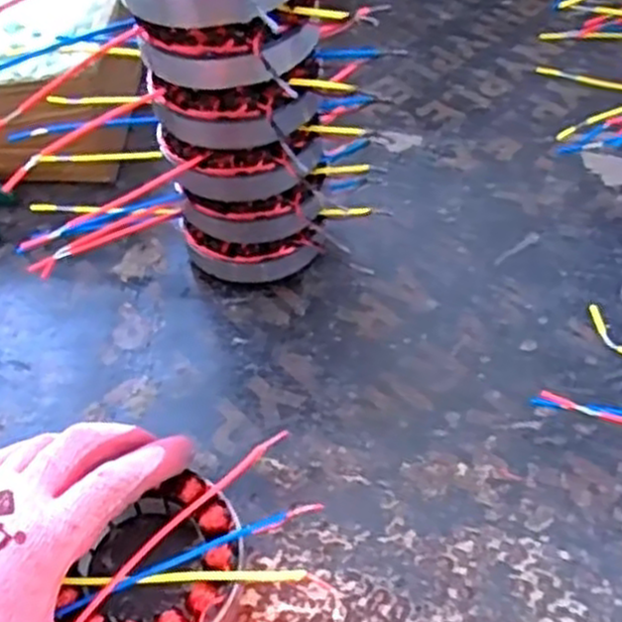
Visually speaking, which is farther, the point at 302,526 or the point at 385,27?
the point at 385,27

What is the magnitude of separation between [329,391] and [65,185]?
242mm

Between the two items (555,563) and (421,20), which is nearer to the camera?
(555,563)

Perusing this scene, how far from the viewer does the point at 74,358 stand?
0.438 metres

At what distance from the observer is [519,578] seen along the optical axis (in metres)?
0.359

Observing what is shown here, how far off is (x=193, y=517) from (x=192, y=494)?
12mm

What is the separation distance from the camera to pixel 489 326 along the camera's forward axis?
0.447 metres

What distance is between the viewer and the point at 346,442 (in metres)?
0.403

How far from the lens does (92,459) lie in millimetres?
332

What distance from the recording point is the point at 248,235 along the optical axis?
43.7cm

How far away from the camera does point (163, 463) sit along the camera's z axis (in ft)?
1.109

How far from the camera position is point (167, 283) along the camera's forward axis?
47.2 centimetres

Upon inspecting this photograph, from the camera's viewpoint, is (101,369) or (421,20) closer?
(101,369)

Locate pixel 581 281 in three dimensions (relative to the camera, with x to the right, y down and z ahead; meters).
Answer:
(0.155, -0.017, 0.462)

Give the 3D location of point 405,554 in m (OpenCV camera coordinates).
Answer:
(0.043, 0.111, 0.367)

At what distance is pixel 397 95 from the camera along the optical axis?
23.04 inches

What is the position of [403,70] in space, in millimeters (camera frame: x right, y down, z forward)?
(71, -185, 605)

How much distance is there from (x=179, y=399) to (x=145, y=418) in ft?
0.068

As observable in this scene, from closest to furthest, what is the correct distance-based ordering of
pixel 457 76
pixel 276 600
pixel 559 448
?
pixel 276 600, pixel 559 448, pixel 457 76

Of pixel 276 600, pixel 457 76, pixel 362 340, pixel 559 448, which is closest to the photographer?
pixel 276 600

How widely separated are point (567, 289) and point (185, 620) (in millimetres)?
277

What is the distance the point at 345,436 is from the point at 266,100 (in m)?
0.172

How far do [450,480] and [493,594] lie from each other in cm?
5.6
